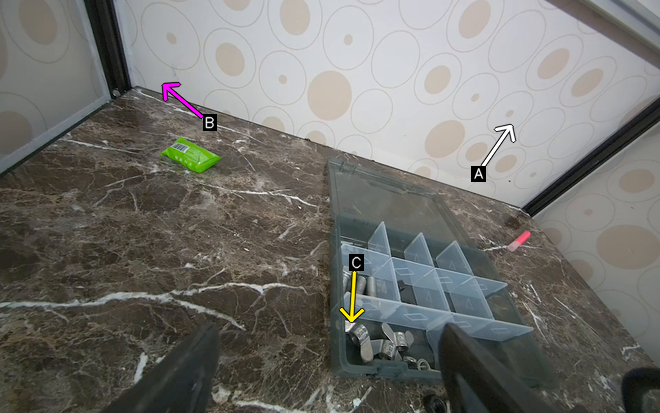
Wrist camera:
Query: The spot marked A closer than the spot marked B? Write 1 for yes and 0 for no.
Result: 0
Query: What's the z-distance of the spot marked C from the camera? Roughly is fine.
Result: 0.30 metres
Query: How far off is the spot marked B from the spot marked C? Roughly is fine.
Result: 0.59 metres
